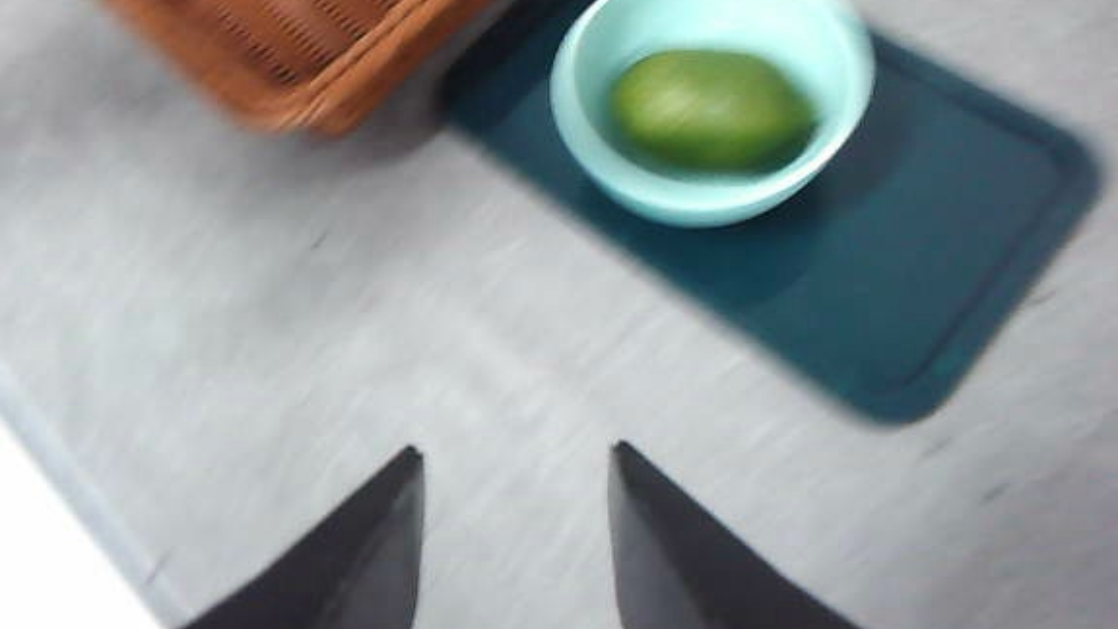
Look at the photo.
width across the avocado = 4.9 centimetres.
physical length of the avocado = 8.5 centimetres.
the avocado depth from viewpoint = 35.1 centimetres.
